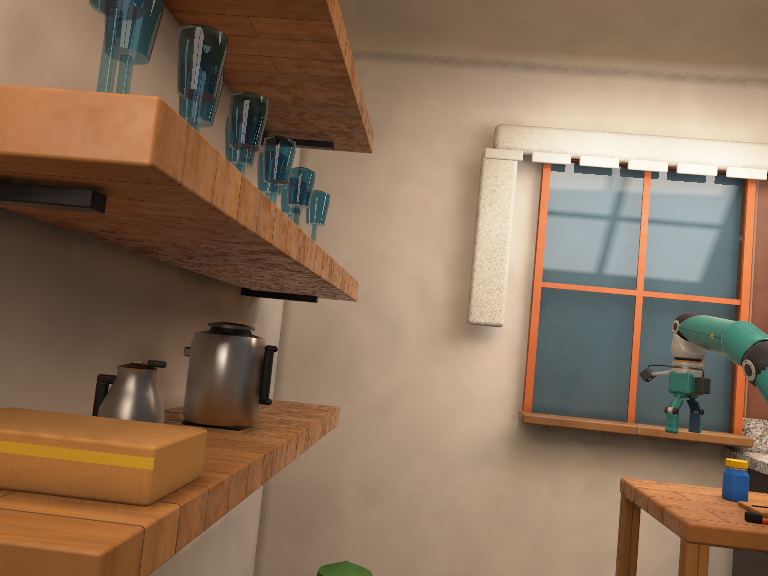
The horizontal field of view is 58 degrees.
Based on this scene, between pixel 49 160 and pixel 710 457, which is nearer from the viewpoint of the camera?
pixel 49 160

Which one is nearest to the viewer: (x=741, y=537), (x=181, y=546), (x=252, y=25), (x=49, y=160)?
(x=49, y=160)

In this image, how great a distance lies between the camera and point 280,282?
2.212 m

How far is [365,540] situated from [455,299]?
121.4 centimetres

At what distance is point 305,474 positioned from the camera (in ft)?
10.885

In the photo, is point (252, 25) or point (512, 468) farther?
point (512, 468)

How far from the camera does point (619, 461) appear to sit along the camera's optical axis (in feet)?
10.582

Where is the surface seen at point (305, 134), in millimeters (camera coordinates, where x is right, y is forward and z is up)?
(-306, 2712, 599)

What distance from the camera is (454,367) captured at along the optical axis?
3.315 meters

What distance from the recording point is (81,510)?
872mm

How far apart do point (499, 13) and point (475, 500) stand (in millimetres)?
2176

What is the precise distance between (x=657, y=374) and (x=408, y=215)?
76.85 inches

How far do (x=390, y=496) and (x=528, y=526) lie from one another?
0.654 metres

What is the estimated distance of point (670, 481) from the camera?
3202 mm

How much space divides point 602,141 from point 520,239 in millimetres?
584

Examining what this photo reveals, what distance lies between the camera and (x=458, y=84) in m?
3.439

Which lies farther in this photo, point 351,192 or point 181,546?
point 351,192

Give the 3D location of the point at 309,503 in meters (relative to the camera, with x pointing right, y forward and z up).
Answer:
(-0.354, 3.304, -1.024)

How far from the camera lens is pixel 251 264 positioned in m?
1.724

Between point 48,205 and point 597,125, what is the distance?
9.692ft

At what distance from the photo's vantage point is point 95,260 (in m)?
1.505

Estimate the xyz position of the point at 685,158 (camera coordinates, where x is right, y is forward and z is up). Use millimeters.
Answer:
(1384, 3193, 595)

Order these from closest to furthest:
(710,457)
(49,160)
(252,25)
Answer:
(49,160), (252,25), (710,457)
